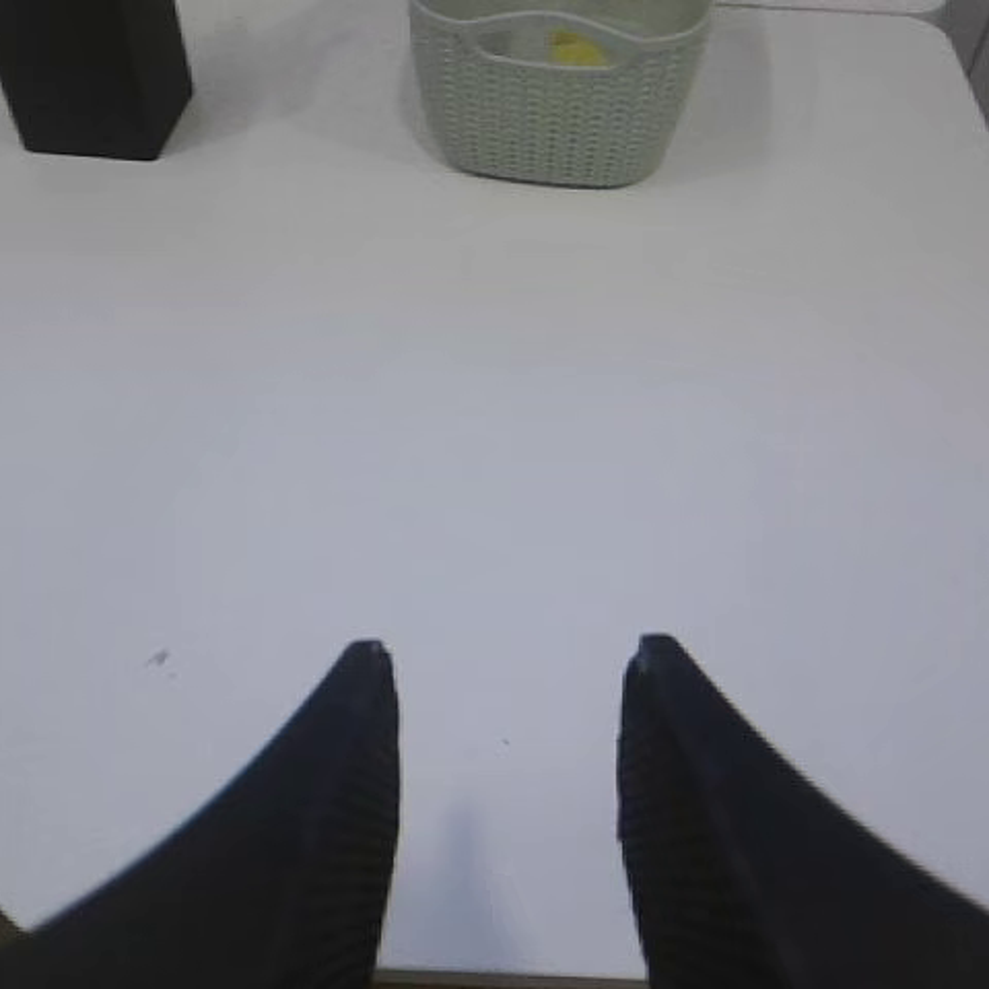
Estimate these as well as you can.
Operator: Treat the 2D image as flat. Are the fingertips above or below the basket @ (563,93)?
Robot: In the 2D image, the fingertips are below the basket @ (563,93).
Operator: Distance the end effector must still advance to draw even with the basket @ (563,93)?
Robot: The basket @ (563,93): 42 cm.
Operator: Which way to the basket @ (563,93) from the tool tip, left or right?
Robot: Confirmed: right.
